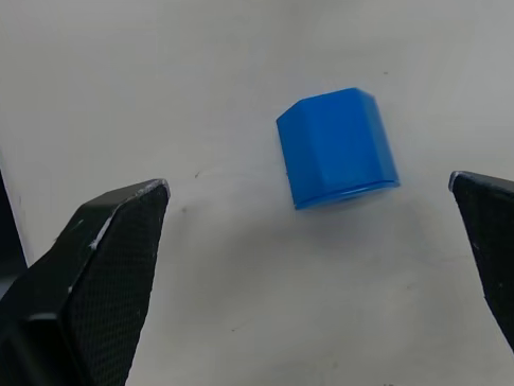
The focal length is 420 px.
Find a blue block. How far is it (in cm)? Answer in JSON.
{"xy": [333, 138], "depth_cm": 11.5}
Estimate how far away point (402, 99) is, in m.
0.141
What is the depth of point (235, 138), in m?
0.138
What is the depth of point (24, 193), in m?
0.134
